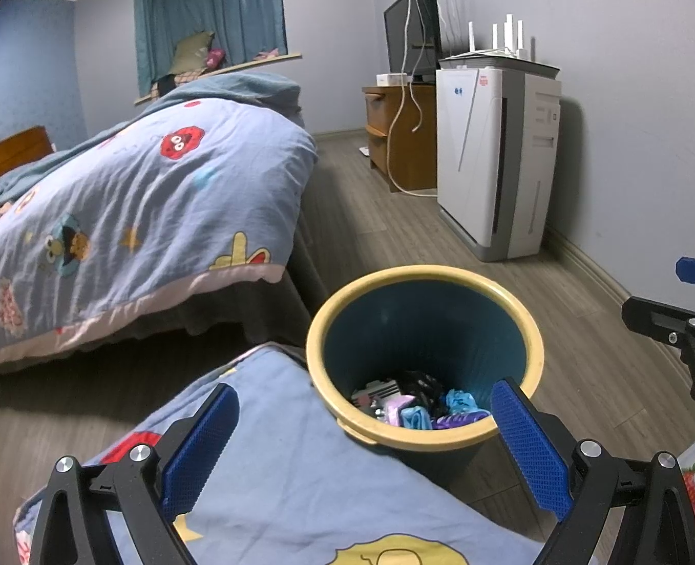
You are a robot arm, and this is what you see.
<question>Check if point column 304, row 54 is closer to camera than the white air purifier located at column 500, row 157.</question>
<answer>No</answer>
<question>So how far is the bed located at column 110, row 213 from point column 304, row 54? Roughly is fine.</question>
<answer>Approx. 263 cm</answer>
<question>please estimate depth for the bed located at column 110, row 213
Roughly is fine.</question>
<answer>Approx. 42 cm</answer>
<question>How far back from the lens is the cartoon-print quilt located at column 290, row 511? Roughly is fine.</question>
<answer>Approx. 21 cm</answer>
<question>Where along the depth axis is the wooden cabinet located at column 402, row 131, counting from the camera? Roughly is fine.</question>
<answer>Approx. 123 cm</answer>
<question>Guess how far point column 224, row 494 is from the lens. Roughly is fine.</question>
<answer>Approx. 23 cm</answer>
<question>Identify the one closer to the camera: point column 354, row 95 or point column 554, row 79.</question>
<answer>Point column 554, row 79</answer>
<question>Range to point column 439, row 443? Roughly is fine.</question>
<answer>Approx. 22 cm</answer>
